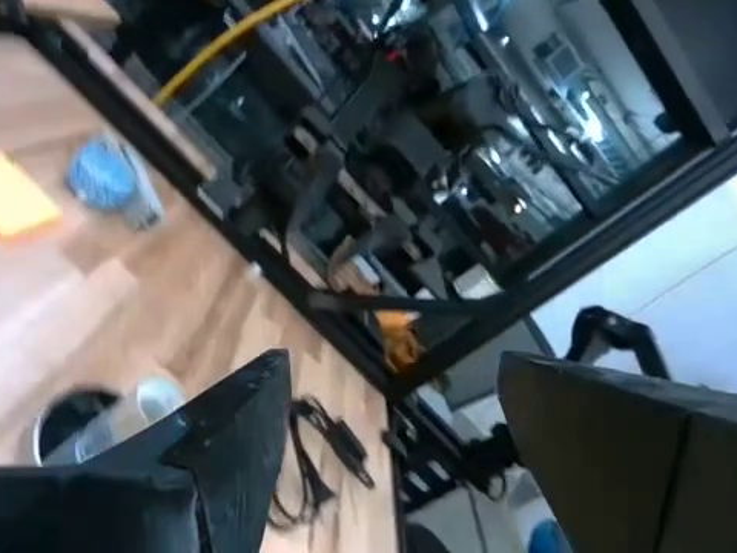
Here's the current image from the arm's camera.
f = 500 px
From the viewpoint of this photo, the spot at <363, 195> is 49.2 cm away.
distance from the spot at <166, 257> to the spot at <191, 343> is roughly 10.4 cm
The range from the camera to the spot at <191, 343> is 43.8 cm.
